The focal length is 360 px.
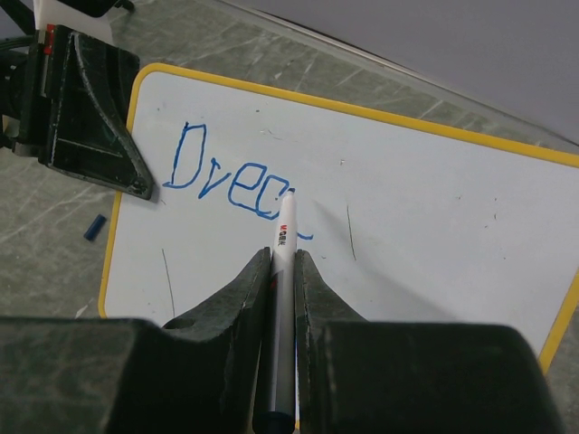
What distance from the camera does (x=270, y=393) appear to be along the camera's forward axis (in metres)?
0.081

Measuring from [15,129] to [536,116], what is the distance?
66.8 centimetres

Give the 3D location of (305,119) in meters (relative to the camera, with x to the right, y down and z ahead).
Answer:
(0.005, -0.059, 0.221)

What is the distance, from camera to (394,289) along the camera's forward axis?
0.689 feet

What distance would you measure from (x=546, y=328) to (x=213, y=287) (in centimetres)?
20.2

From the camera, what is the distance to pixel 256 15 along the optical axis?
2.346 ft

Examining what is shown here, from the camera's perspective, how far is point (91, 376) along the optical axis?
3.1 cm

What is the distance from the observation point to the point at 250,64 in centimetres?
66.2

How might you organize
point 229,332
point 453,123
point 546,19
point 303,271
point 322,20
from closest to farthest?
point 229,332, point 303,271, point 546,19, point 453,123, point 322,20

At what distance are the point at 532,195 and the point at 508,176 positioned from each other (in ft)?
0.051

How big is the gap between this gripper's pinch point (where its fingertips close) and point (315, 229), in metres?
0.076

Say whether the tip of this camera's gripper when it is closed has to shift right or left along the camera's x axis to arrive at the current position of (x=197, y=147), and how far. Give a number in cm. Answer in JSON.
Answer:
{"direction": "left", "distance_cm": 6.3}

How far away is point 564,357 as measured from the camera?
428 millimetres

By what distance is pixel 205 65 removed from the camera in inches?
26.38

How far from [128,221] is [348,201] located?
166mm

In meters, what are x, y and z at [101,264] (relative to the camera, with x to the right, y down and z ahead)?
(-0.289, 0.073, 0.523)

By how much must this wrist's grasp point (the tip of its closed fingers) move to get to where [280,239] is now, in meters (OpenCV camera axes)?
(-0.001, -0.008, 0.001)

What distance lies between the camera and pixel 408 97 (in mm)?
603

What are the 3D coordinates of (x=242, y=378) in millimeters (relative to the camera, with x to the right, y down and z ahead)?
(-12, 36, 77)

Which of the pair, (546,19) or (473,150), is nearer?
(473,150)

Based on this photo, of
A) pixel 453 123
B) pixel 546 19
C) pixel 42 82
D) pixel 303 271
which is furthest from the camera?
pixel 453 123

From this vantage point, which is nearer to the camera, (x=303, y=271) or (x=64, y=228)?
(x=303, y=271)

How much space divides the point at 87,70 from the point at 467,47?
0.525 metres

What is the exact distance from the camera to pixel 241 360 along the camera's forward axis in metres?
0.076

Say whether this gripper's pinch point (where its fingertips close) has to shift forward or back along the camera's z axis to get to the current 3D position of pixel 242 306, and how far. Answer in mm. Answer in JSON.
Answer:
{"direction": "back", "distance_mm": 60}

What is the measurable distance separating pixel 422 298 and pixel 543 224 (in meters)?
0.075

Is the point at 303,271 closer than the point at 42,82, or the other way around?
the point at 303,271
